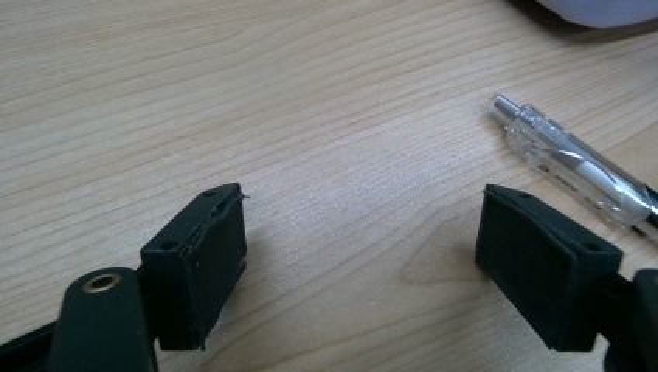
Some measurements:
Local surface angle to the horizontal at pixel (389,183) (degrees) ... 0
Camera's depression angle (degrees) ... 61
